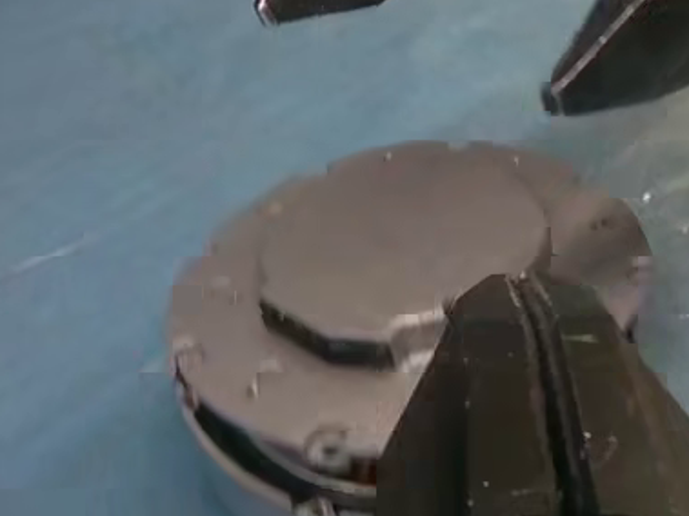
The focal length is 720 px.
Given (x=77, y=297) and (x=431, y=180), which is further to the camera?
(x=77, y=297)

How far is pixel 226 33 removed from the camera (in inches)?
12.44

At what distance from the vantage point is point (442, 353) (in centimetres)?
7.7

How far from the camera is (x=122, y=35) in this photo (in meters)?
0.320

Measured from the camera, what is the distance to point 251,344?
127 mm

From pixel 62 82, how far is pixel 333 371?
0.221m

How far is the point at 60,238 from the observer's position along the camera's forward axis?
0.223 meters

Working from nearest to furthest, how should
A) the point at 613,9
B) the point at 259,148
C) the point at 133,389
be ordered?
the point at 613,9 < the point at 133,389 < the point at 259,148

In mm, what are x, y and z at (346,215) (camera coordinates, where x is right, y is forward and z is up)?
(1, 139, 8)

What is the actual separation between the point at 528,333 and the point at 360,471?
0.045m

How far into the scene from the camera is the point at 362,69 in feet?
0.942

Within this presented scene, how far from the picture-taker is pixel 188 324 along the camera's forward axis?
134 millimetres

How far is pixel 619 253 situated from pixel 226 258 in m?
0.076

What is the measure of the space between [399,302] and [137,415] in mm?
83

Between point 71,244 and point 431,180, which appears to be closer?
point 431,180

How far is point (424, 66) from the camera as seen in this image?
28.6 cm

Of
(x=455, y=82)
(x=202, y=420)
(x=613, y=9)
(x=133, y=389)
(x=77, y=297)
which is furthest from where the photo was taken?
(x=455, y=82)

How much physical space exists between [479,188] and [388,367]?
0.044 m

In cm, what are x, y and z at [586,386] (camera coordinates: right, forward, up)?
(2.3, 6.7, -1.2)

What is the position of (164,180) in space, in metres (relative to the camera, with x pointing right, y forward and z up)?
(-0.057, 0.240, 0.025)

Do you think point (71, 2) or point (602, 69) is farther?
point (71, 2)

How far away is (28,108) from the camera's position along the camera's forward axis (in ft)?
0.916
